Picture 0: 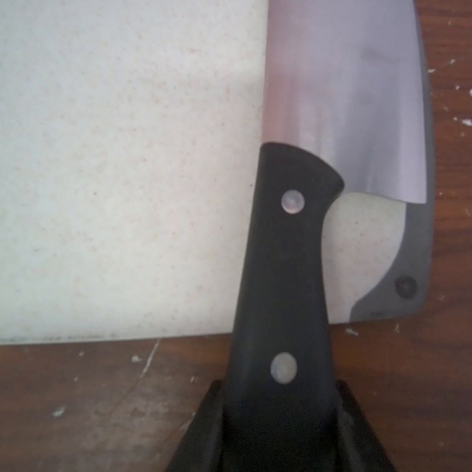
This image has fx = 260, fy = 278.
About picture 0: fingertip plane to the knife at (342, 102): 58 mm.
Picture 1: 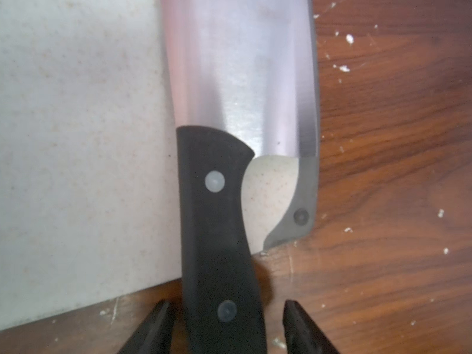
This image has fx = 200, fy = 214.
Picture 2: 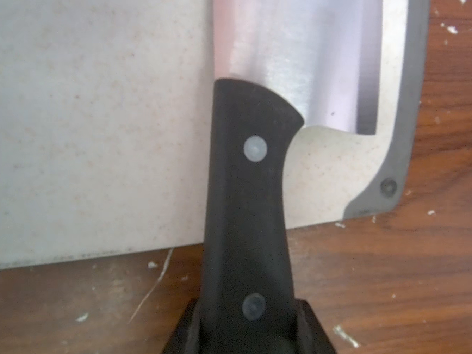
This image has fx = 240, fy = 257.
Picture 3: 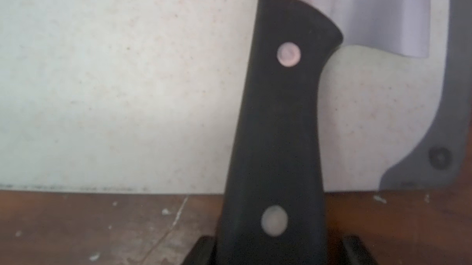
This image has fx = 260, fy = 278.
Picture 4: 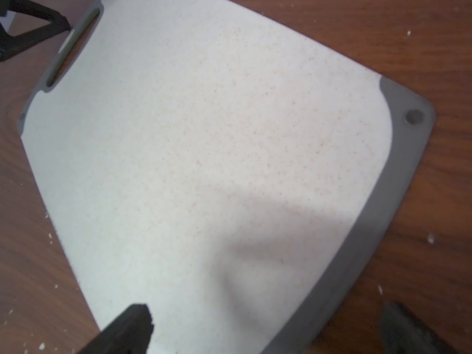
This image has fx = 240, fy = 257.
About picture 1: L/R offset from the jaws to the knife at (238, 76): Right: 5 mm.
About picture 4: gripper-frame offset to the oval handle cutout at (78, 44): Left: 210 mm; up: 93 mm; forward: 243 mm.
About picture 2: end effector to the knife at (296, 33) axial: 44 mm.
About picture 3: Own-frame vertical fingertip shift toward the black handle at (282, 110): Up.
